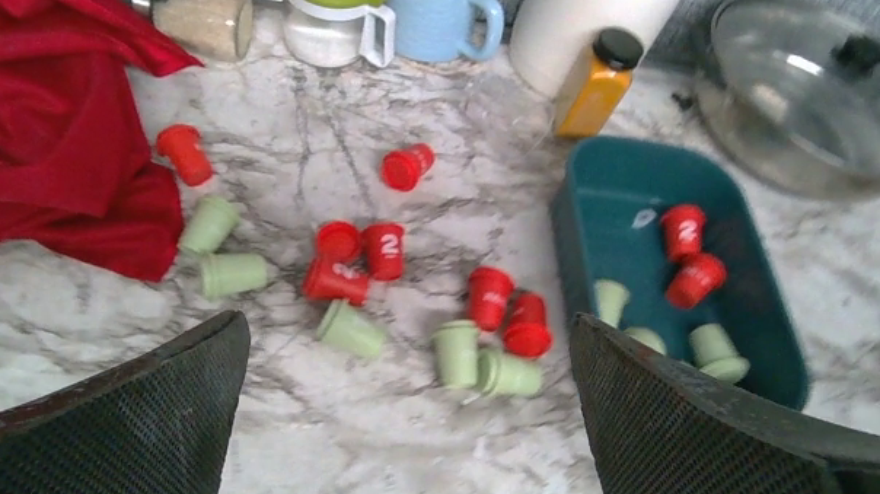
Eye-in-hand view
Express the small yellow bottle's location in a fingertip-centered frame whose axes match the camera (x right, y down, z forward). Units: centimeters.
(17.1, -17.1, 36.0)
